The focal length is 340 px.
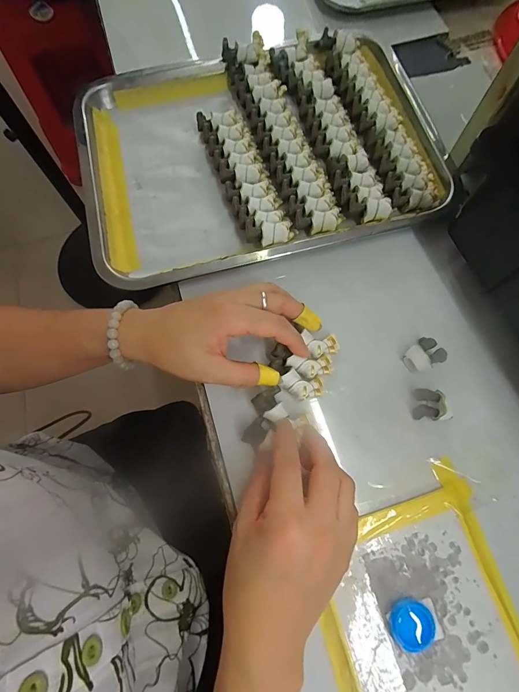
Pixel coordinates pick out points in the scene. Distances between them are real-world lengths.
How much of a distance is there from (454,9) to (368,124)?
279 mm

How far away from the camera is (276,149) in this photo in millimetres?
335

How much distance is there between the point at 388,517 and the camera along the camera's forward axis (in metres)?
0.26

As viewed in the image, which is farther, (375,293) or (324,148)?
(324,148)

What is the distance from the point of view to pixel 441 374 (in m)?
0.29

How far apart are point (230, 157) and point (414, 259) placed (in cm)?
19.9

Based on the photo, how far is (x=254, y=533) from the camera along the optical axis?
205 millimetres

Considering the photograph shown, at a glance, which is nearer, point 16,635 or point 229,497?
point 16,635

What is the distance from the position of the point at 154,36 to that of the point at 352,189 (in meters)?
1.14

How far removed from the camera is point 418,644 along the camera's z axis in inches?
9.02

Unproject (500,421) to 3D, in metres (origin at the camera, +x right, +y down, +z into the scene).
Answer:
(0.198, 0.063, 0.282)

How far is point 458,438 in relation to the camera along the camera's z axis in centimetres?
27.6

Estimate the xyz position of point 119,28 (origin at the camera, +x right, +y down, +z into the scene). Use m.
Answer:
(-0.390, -0.890, 0.958)

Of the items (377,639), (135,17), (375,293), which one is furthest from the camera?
(135,17)

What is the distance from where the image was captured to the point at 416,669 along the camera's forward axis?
229 millimetres

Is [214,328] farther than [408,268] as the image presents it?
No

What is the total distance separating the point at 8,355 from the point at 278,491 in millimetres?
230

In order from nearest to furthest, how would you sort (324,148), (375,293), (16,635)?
1. (16,635)
2. (375,293)
3. (324,148)

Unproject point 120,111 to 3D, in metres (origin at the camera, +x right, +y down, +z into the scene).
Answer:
(-0.157, -0.265, 0.386)

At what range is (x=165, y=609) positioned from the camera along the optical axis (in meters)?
0.27

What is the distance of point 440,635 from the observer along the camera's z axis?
23.3 cm

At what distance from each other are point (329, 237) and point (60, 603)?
0.31 m

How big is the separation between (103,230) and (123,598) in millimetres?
293
